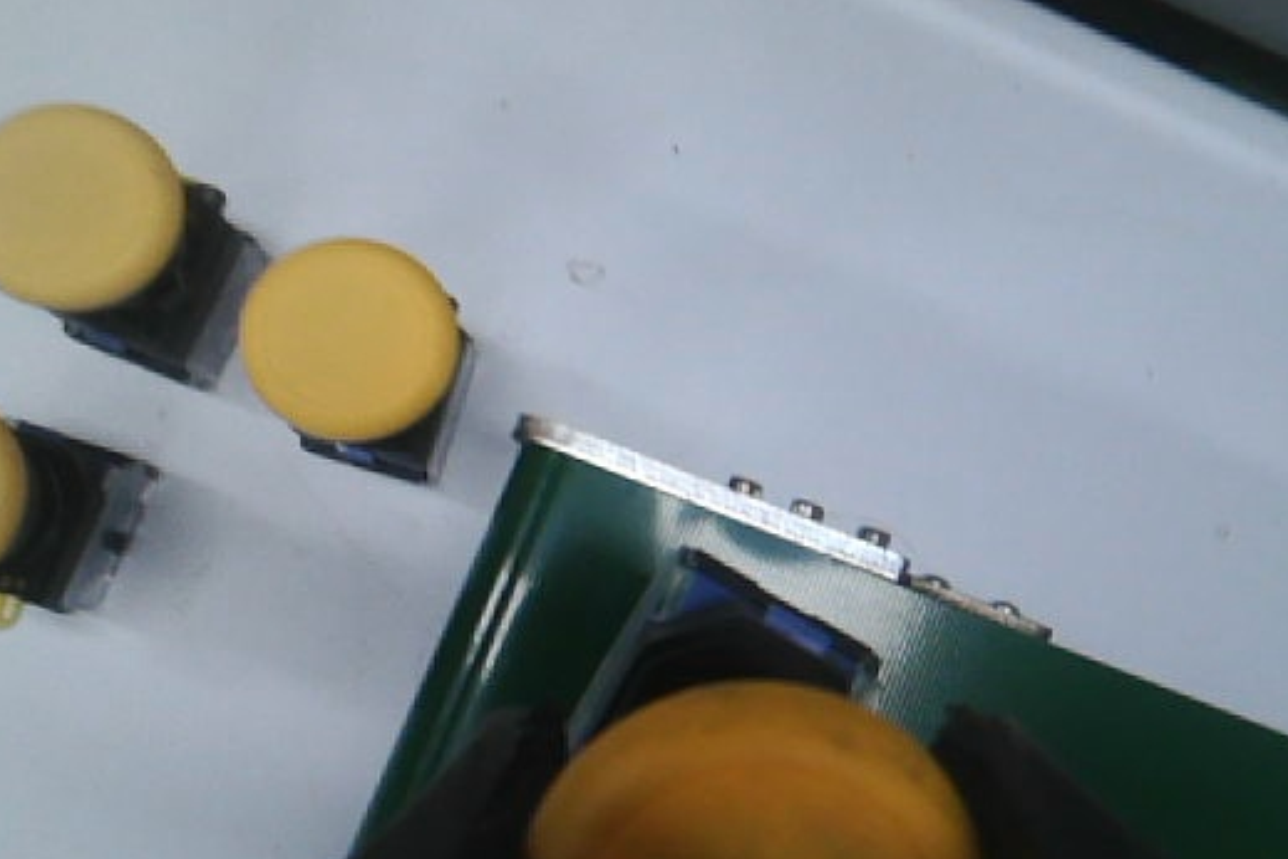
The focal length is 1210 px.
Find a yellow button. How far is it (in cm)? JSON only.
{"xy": [68, 192], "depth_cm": 21.8}
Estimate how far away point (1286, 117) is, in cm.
34.1
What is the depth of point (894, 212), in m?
0.320
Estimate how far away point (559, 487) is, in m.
0.233
